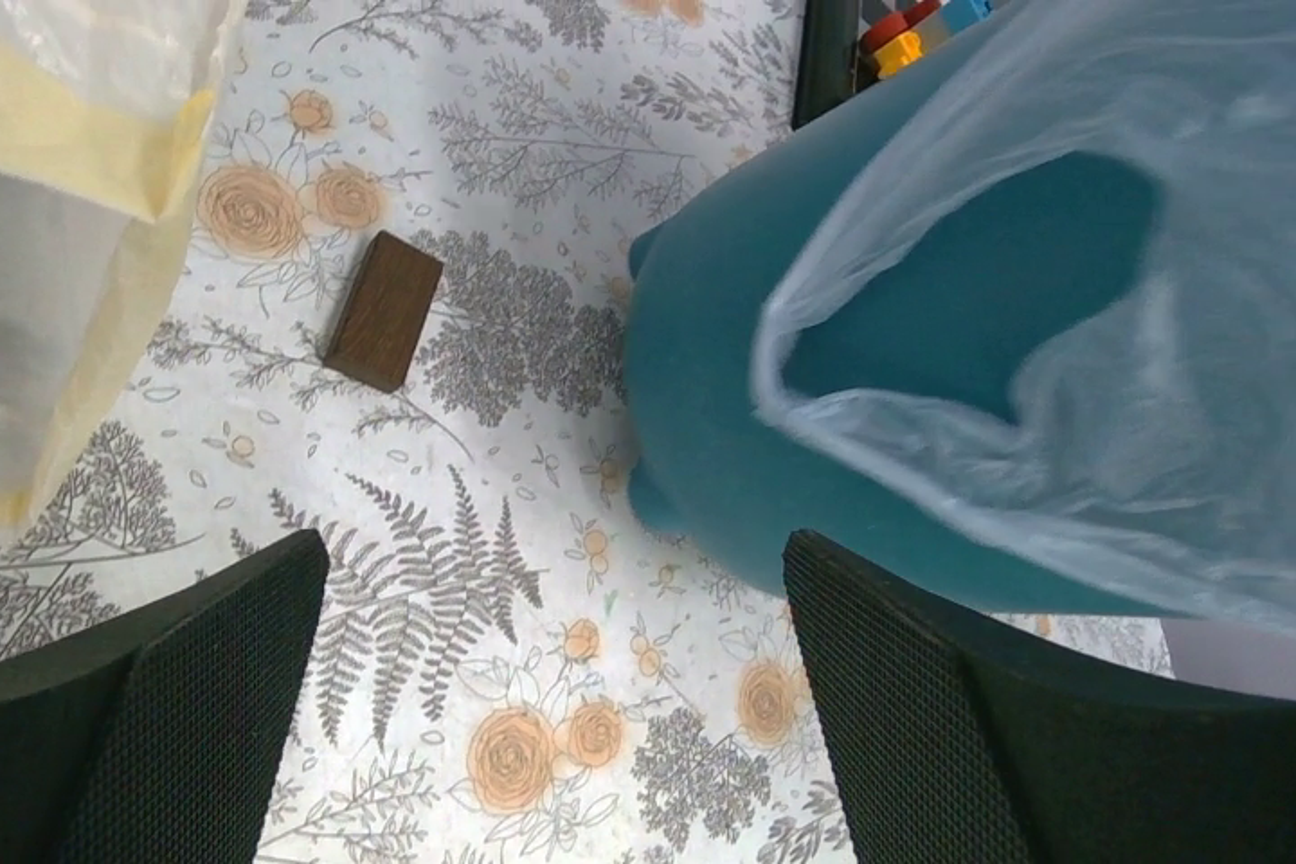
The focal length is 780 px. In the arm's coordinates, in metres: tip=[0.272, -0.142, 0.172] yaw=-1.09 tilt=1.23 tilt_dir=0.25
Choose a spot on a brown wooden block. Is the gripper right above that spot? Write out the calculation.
Brown wooden block: pixel (393, 288)
Where the gripper would land: (315, 597)
Gap right in the picture ≈ 0.014 m
Gap up in the picture ≈ 0.120 m
Picture right, in the arm's axes = (cos(yaw), sin(yaw)) = (cos(-1.09), sin(-1.09)) = (0.462, -0.887)
Picture up, in the arm's axes = (-sin(yaw), cos(yaw)) = (0.887, 0.462)
Move = gap right * picture right + gap up * picture up = 0.014 * (0.462, -0.887) + 0.120 * (0.887, 0.462) = (0.113, 0.043) m
Target = tip + move = (0.272, -0.142) + (0.113, 0.043) = (0.385, -0.099) m
Length of the move = sqrt(0.113^2 + 0.043^2) = 0.121 m
Lined up (within 0.02 m)? 0.121 >= 0.02, so no
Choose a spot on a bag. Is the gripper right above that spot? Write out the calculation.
Bag: pixel (6, 116)
Where the gripper would land: (315, 597)
Gap right in the picture ≈ -0.100 m
Gap up in the picture ≈ 0.062 m
Picture right, in the arm's axes = (cos(yaw), sin(yaw)) = (cos(-1.09), sin(-1.09)) = (0.462, -0.887)
Picture up, in the arm's axes = (-sin(yaw), cos(yaw)) = (0.887, 0.462)
Move = gap right * picture right + gap up * picture up = -0.100 * (0.462, -0.887) + 0.062 * (0.887, 0.462) = (0.009, 0.117) m
Target = tip + move = (0.272, -0.142) + (0.009, 0.117) = (0.281, -0.025) m
Length of the move = sqrt(0.009^2 + 0.117^2) = 0.117 m
Lined up (within 0.02 m)? 0.117 >= 0.02, so no
